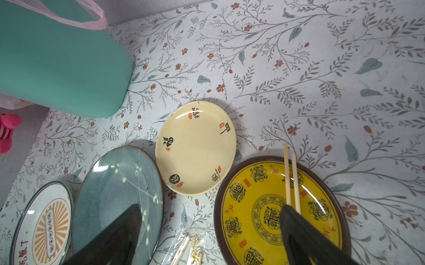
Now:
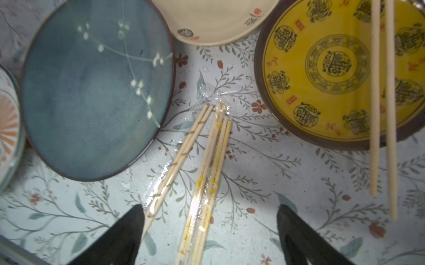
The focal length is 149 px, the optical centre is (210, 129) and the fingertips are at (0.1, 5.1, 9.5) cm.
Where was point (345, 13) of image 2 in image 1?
[276, 178]
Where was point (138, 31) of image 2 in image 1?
[146, 174]
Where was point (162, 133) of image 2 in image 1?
[156, 253]
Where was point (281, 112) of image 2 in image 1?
[233, 256]
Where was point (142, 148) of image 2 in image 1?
out of view
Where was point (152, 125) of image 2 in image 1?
[148, 251]
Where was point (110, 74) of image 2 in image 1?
[127, 200]
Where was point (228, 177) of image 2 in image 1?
out of view
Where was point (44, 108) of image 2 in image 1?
[84, 222]
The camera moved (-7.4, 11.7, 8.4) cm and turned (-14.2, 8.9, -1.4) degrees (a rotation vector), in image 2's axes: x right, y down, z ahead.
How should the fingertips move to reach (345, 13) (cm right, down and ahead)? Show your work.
In image 1: (276, 178)
Lens distortion: small, but non-square pixels can throw off triangulation
Estimated depth ≈ 14.4 cm
Right of the camera ≈ 13.1 cm
Down from the camera ≈ -10.5 cm
Offset = (right, down, depth) - fingertips = (13.1, -10.5, 14.4) - (0.1, 5.1, 9.5) = (13.0, -15.6, 4.9) cm
If I closed now, would that point be between the fingertips? no
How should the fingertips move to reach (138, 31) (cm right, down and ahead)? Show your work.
In image 1: (146, 174)
Lens distortion: small, but non-square pixels can throw off triangulation
Estimated depth ≈ 17.8 cm
Right of the camera ≈ -8.7 cm
Down from the camera ≈ -11.0 cm
Offset = (right, down, depth) - fingertips = (-8.7, -11.0, 17.8) - (0.1, 5.1, 9.5) = (-8.8, -16.1, 8.3) cm
If I closed now, would that point be between the fingertips? no
